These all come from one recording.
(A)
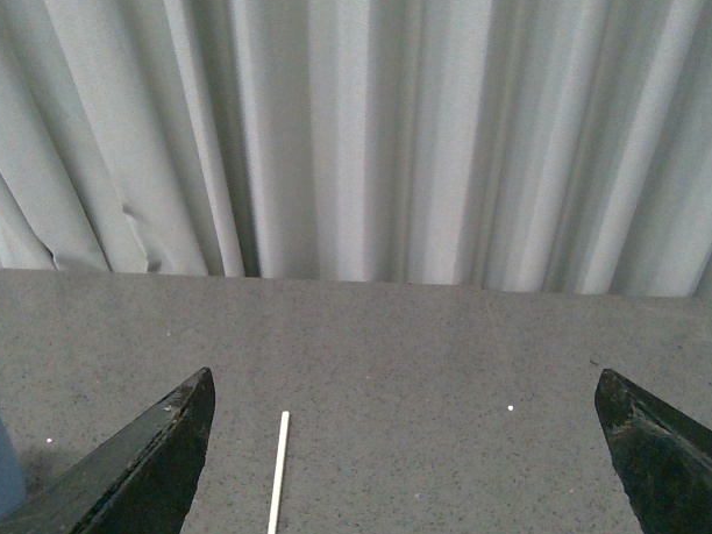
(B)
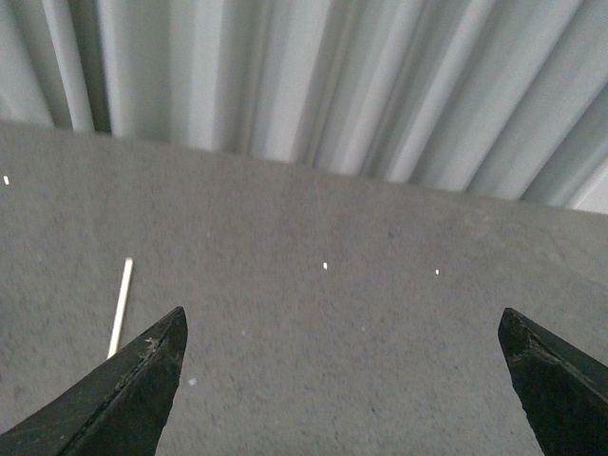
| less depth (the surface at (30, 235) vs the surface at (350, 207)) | surface at (30, 235) |
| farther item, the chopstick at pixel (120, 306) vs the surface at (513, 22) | surface at (513, 22) |
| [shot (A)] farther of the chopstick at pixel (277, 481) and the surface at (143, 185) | surface at (143, 185) |
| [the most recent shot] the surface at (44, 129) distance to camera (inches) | 22 |
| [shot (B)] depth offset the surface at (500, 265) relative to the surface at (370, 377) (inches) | 8 |
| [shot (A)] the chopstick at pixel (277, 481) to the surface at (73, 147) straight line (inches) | 20 |
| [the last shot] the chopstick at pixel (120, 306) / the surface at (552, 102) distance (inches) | 28 |
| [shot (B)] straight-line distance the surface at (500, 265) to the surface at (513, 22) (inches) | 14 |
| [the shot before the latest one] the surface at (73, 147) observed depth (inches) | 24 |
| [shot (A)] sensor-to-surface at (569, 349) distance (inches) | 22 |
